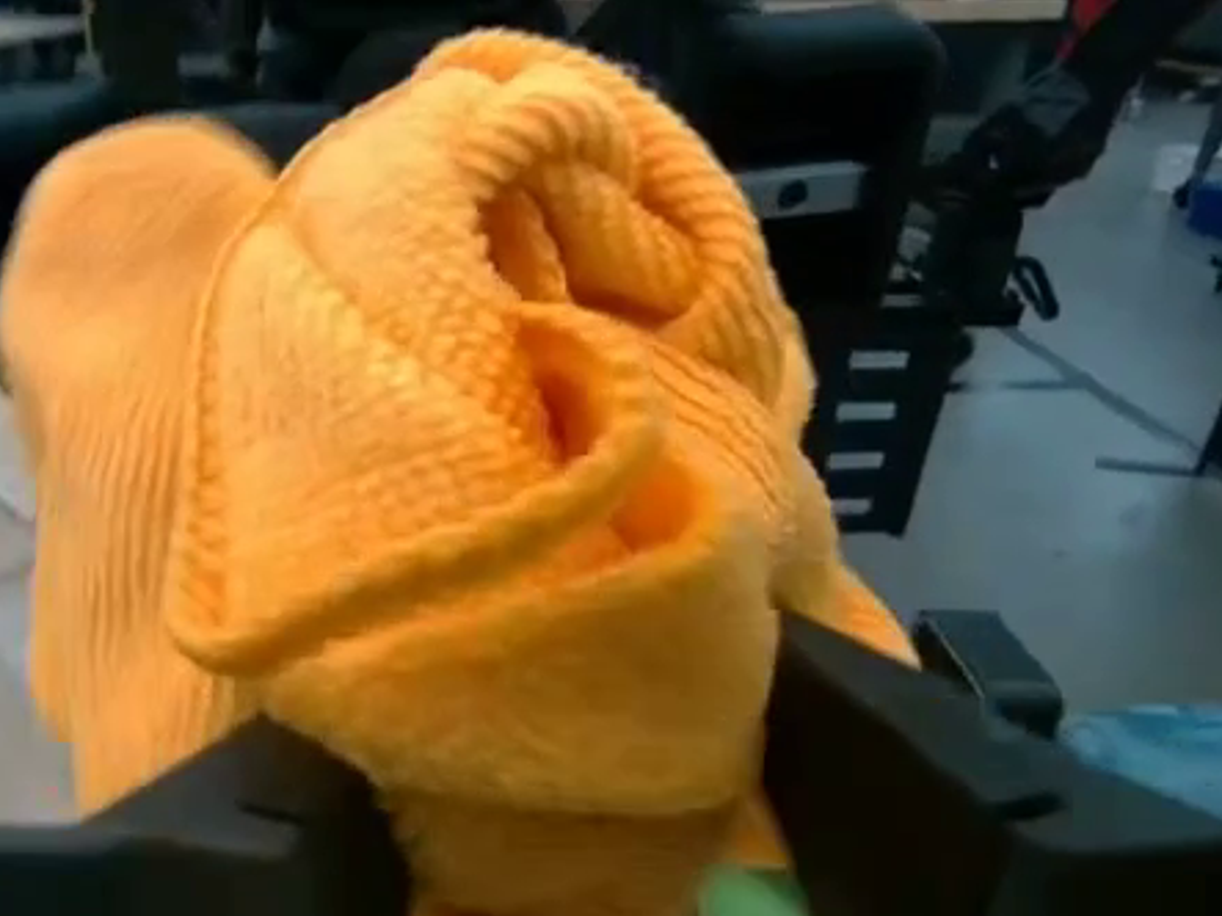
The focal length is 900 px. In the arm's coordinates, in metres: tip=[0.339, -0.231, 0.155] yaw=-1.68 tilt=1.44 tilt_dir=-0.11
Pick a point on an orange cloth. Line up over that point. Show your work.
Orange cloth: pixel (409, 376)
Spot straight below the gripper: (588, 653)
Offset right in the picture ~ -0.019 m
Offset up in the picture ~ -0.018 m (measured in the arm's xy plane; from this camera angle, the point appears above the landing spot)
Picture right, in the arm's axes = (cos(yaw), sin(yaw)) = (cos(-1.68), sin(-1.68)) = (-0.109, -0.994)
Picture up, in the arm's axes = (-sin(yaw), cos(yaw)) = (0.994, -0.109)
Move = offset right * picture right + offset up * picture up = -0.019 * (-0.109, -0.994) + (-0.018) * (0.994, -0.109) = (-0.016, 0.021) m
Target = tip + move = (0.339, -0.231) + (-0.016, 0.021) = (0.323, -0.210) m
Distance to move = sqrt((-0.016)**2 + 0.021**2) = 0.026 m
Lined up already (within 0.02 m)? 0.026 >= 0.02, so no
